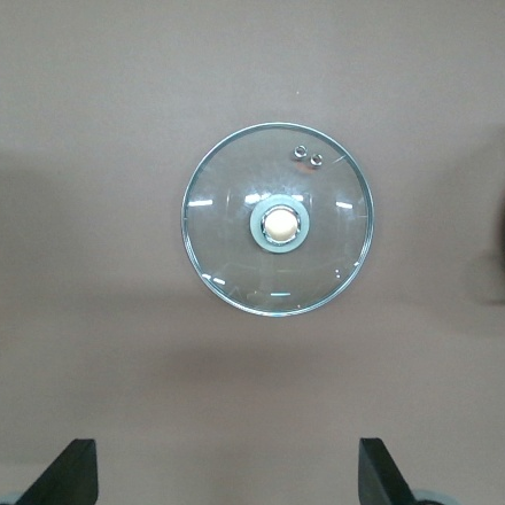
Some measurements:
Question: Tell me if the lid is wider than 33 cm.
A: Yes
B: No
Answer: B

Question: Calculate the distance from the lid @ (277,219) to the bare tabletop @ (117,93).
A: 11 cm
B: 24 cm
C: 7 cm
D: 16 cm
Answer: B

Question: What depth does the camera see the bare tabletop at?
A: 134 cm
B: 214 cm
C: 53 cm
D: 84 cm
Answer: C

